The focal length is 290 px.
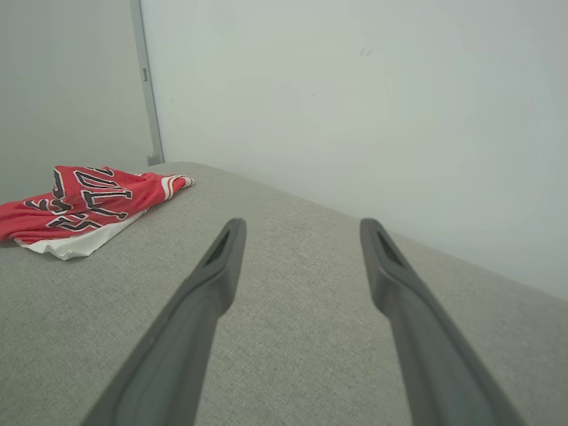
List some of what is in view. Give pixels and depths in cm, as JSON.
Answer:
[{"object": "garment", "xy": [64, 206], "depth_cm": 37.2}]

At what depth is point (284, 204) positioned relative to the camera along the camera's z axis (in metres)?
0.506

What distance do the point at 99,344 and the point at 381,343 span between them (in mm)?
254

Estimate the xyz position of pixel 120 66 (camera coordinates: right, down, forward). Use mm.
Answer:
(-478, -431, 857)

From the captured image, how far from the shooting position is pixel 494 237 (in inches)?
19.31

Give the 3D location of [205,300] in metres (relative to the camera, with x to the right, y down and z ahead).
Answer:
(-0.020, 0.023, 0.076)

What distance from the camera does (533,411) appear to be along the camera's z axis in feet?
0.691

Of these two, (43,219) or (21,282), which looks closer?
(21,282)

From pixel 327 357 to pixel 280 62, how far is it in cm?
59.9

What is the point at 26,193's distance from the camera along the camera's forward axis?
0.781 meters

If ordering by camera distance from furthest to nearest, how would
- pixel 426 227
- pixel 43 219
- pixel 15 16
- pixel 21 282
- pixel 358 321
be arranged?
pixel 15 16 → pixel 426 227 → pixel 43 219 → pixel 21 282 → pixel 358 321

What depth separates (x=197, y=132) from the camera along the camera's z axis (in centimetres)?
88.9

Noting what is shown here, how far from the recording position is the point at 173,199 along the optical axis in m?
0.487

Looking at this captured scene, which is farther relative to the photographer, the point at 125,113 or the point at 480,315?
the point at 125,113

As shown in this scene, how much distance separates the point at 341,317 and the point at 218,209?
26.4 centimetres

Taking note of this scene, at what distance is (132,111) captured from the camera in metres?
0.928

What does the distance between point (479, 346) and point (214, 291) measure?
293 mm

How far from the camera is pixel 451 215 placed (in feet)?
1.719
